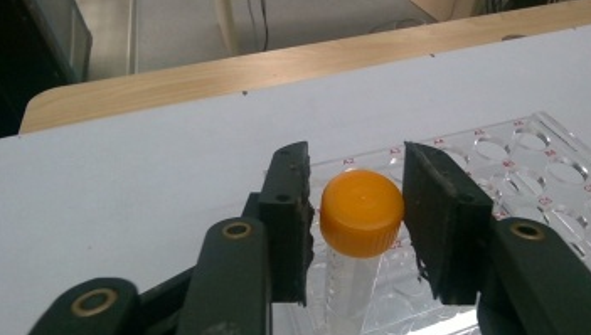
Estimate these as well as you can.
Question: What's the straight distance from the orange cap seen at (362, 211) over to the spot at pixel (531, 170)? Report lengths in cm. Tell me briefly.
Answer: My estimate is 12.9 cm.

Question: Tell me the distance between the spot at pixel (196, 44) and the spot at pixel (541, 187). Report lengths in cm. Tell me briefly.
Answer: approx 198.9 cm

Question: which one closer to camera, the spot at pixel (505, 47) or the orange cap seen at (362, 211)? Tell me briefly.
Answer: It's the orange cap seen at (362, 211).

Question: how far away is the spot at pixel (531, 170) from the camera in this shot
Report lengths in cm. Tell me briefly.
Answer: That's 16.3 cm.

Question: how far is it the spot at pixel (354, 218) to the spot at pixel (505, 47)
Report lengths in cm. Tell me briefly.
Answer: Close to 40.2 cm.

Question: How far does the camera sit from the spot at pixel (453, 100)? Report lengths in cm. Tell me briefly.
Answer: The camera is 32.1 cm from the spot at pixel (453, 100).

Question: Please tell me the depth of the spot at pixel (101, 244) as seen from the camera. Report lengths in cm. Tell me briefly.
Answer: Its depth is about 22.9 cm.

